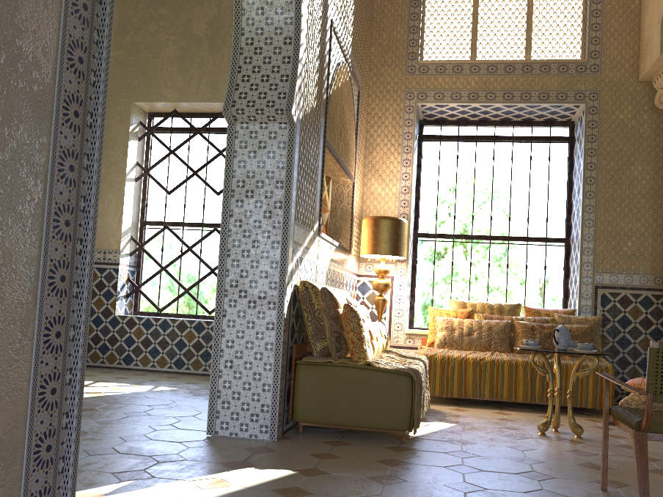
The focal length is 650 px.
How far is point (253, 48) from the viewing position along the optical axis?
260 inches

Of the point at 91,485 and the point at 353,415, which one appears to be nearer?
the point at 91,485

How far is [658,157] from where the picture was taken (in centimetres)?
1053

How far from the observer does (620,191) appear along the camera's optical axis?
10595 millimetres

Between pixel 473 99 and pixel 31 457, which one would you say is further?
pixel 473 99

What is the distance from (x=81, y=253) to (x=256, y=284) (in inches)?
137

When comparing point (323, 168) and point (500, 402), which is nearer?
point (323, 168)

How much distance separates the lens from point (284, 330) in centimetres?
644

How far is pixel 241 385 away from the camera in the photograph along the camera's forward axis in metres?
6.28

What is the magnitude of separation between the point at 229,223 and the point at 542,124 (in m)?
7.54

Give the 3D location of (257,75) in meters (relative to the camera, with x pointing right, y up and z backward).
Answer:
(-0.73, 1.71, -6.53)

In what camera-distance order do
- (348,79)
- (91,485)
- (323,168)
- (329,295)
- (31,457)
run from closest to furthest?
(31,457)
(91,485)
(329,295)
(323,168)
(348,79)

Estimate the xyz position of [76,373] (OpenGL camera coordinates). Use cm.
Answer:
(-112, -55, -286)

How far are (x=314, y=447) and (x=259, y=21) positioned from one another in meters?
4.21

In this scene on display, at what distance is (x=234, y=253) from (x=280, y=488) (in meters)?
2.56

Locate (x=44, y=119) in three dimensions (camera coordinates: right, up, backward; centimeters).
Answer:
(-114, 51, -264)

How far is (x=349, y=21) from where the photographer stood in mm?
9334

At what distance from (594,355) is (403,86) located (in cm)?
623

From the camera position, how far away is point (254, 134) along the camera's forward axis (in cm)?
652

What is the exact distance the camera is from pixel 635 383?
27.0 feet

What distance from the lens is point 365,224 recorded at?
10.3 metres

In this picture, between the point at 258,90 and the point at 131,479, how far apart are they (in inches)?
148

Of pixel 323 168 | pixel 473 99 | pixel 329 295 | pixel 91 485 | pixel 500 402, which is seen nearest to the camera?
pixel 91 485
